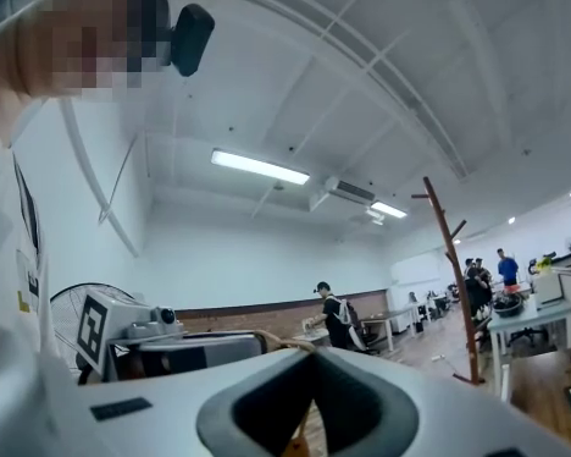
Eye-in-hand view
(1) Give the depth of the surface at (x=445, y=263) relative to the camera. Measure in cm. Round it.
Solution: It's about 512 cm away.
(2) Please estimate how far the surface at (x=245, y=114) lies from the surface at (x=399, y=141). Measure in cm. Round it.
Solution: Roughly 227 cm.
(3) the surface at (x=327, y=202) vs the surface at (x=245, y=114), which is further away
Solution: The surface at (x=327, y=202) is the more distant one.
